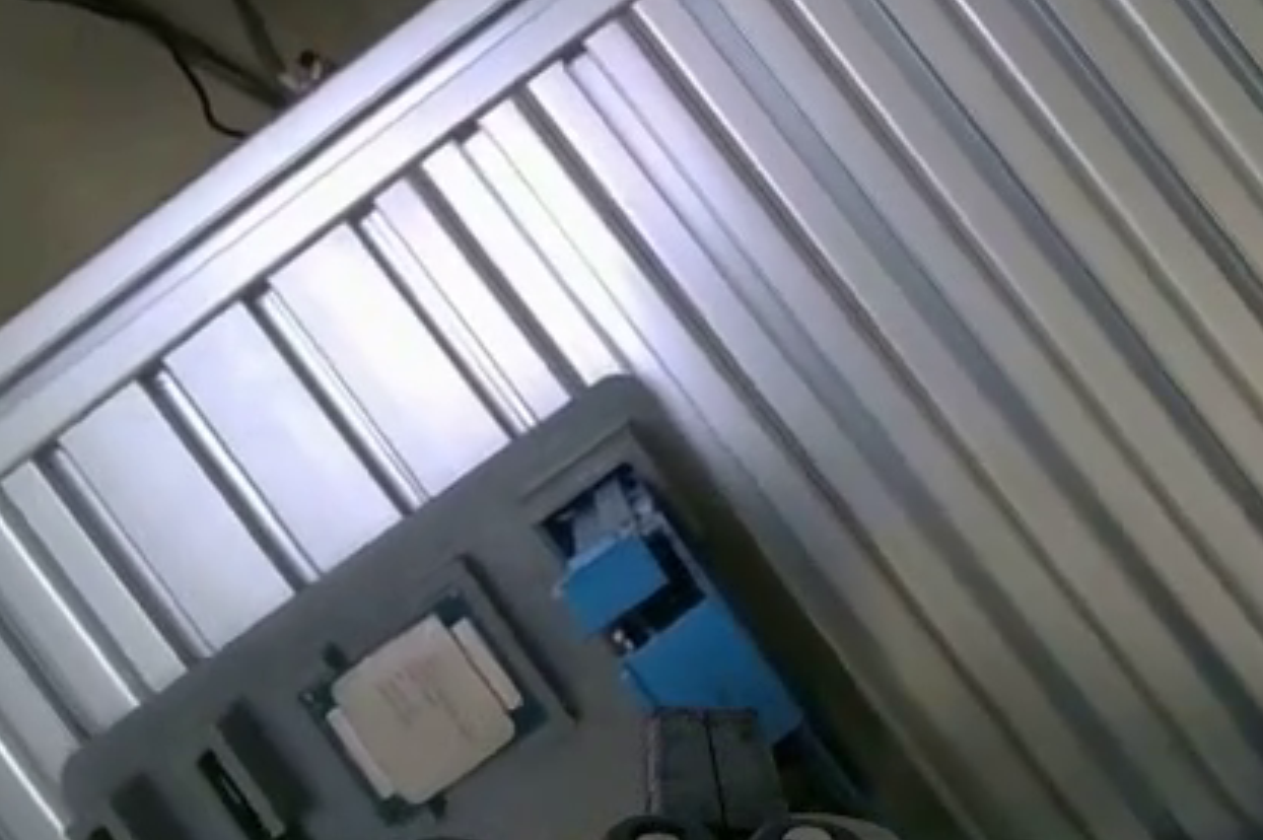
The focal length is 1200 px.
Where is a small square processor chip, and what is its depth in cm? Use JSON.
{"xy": [424, 698], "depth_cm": 33.0}
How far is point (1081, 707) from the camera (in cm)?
35.2
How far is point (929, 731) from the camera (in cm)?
35.2
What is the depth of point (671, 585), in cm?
20.1
